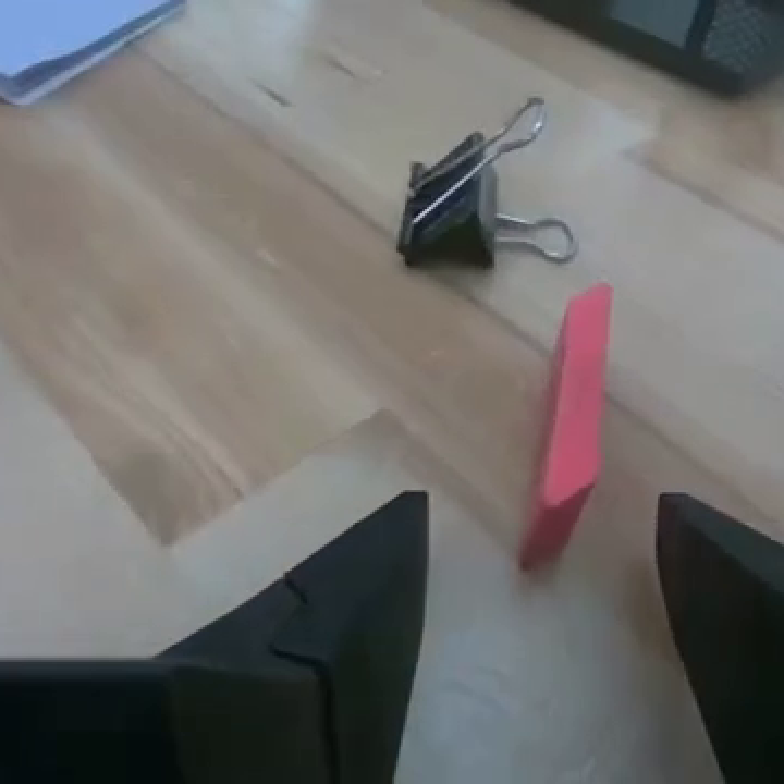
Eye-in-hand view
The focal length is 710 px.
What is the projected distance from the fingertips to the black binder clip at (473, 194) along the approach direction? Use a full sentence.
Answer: The forward distance from the fingertips along the gripper's axis to the black binder clip at (473, 194) is 2.5 in.
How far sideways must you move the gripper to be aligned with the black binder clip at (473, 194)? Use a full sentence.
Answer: Centering the tool tip on the black binder clip at (473, 194) calls for a sideways translation of 0.5 in to the left.
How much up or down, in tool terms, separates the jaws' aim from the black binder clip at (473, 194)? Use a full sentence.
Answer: Looking through the wrist camera, the vertical separation between the gripper's forward line and the black binder clip at (473, 194) is 1.7 in up.
